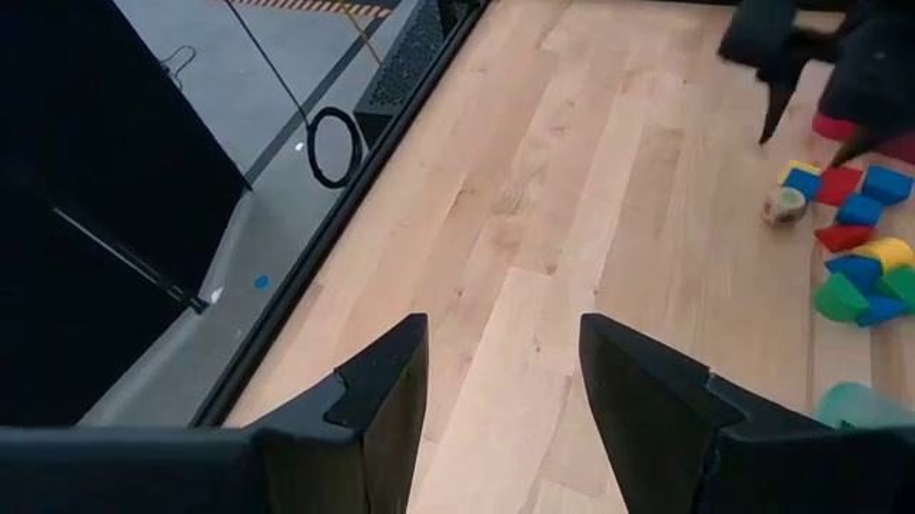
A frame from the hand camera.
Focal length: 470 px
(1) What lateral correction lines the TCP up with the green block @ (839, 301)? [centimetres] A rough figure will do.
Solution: Right 33 cm
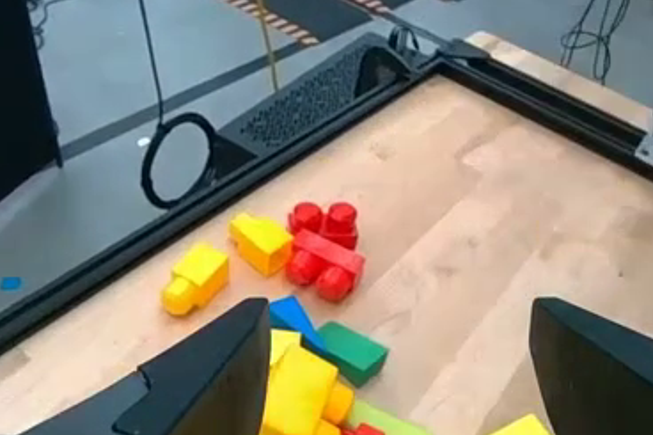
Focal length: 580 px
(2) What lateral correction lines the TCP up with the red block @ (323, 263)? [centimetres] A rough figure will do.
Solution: Left 3 cm
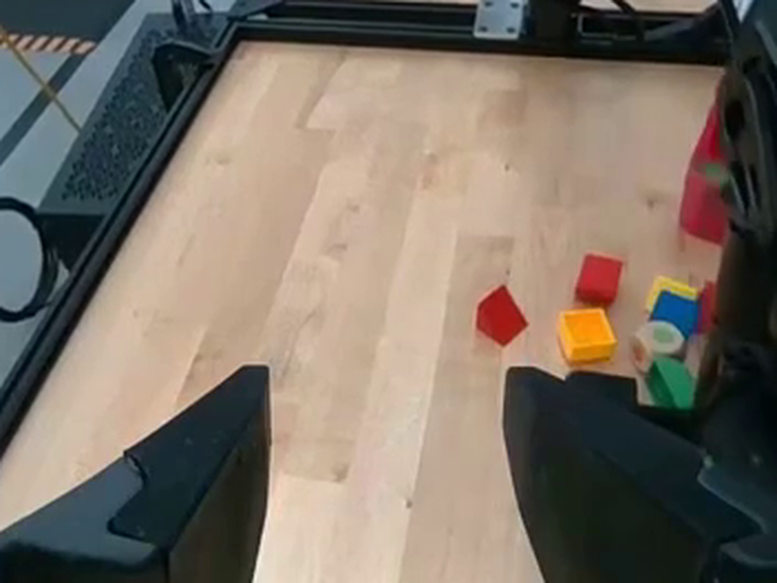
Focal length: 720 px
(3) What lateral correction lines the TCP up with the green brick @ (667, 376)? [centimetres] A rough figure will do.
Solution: Right 22 cm
